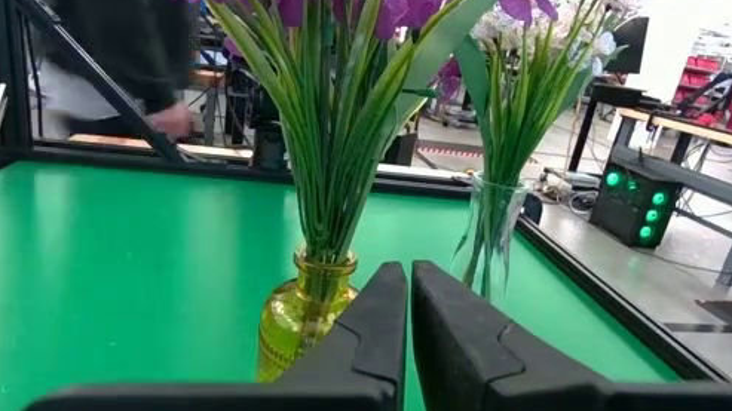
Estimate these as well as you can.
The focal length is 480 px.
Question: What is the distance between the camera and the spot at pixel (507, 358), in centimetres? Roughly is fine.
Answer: 6 centimetres

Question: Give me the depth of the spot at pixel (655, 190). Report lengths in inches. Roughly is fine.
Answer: 137 inches

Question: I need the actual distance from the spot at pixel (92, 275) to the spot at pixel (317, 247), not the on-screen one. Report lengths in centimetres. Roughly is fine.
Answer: 32 centimetres

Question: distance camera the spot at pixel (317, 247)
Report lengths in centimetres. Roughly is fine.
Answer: 23 centimetres

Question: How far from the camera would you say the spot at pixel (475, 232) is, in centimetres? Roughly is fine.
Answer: 40 centimetres

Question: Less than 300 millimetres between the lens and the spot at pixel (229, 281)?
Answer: no

